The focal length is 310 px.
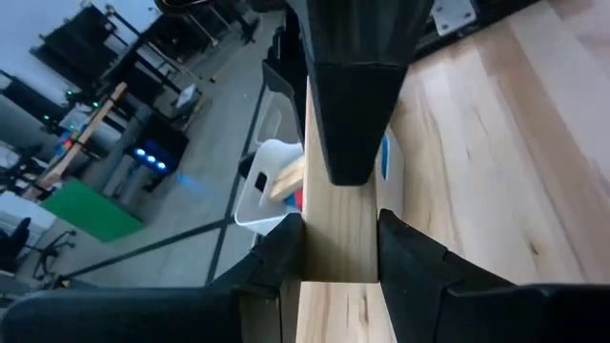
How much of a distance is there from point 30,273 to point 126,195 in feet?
6.35

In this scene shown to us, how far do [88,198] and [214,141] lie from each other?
1.26 metres

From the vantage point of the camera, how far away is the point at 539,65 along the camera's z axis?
0.34m

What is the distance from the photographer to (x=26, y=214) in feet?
13.41

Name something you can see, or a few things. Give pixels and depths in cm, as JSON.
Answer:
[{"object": "pale wooden bar", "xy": [339, 214], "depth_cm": 10.0}, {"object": "tray", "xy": [267, 181], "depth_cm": 44.5}]

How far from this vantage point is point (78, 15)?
11.837ft

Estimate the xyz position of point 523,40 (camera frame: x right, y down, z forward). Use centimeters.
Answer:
(26.4, -16.4, 37.3)

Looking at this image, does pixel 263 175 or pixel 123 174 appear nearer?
pixel 263 175

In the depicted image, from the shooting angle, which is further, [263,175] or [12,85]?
[12,85]

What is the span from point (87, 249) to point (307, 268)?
4599 mm

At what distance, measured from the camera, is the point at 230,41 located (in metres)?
5.13

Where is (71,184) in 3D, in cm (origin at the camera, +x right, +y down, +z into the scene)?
(-208.1, 8.5, 269.5)

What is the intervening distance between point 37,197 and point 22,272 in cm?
195.4

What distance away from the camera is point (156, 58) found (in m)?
4.75

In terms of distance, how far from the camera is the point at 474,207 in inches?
11.74

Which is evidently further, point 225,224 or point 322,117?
point 225,224

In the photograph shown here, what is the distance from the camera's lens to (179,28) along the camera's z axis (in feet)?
16.29

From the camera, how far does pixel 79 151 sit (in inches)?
122.66
